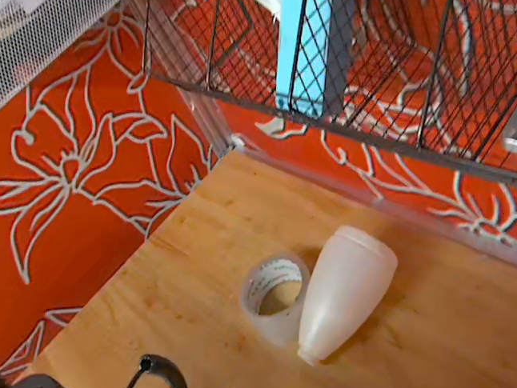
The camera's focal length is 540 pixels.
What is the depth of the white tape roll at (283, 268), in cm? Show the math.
Actual size ≈ 10.1 cm
Opposite edges: (265, 338), (281, 254)
Size in pixels = √((281 - 265)² + (338 - 254)²) = 86 px
Depth = focal length × actual size / size in pixels = 540 × 10.1 / 86 = 63.4 cm
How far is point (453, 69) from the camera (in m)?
0.502
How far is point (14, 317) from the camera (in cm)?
85.2
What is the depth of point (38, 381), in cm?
31.8
